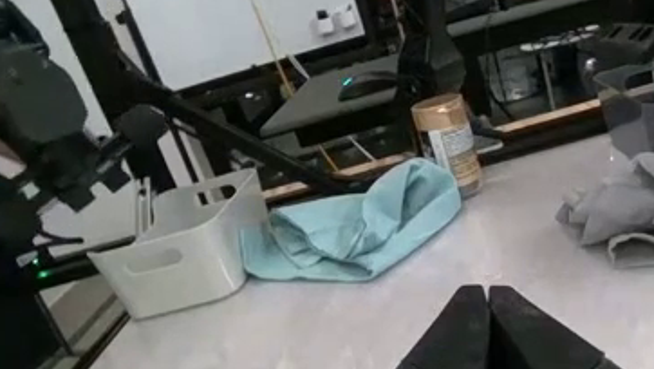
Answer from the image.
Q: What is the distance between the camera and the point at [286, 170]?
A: Roughly 77 centimetres
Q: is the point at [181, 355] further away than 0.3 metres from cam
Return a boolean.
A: True
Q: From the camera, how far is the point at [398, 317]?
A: Roughly 46 centimetres
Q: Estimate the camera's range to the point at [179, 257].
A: Roughly 61 centimetres
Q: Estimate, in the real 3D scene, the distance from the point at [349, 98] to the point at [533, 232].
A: Roughly 69 centimetres
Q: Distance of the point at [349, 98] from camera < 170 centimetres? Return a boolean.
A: True
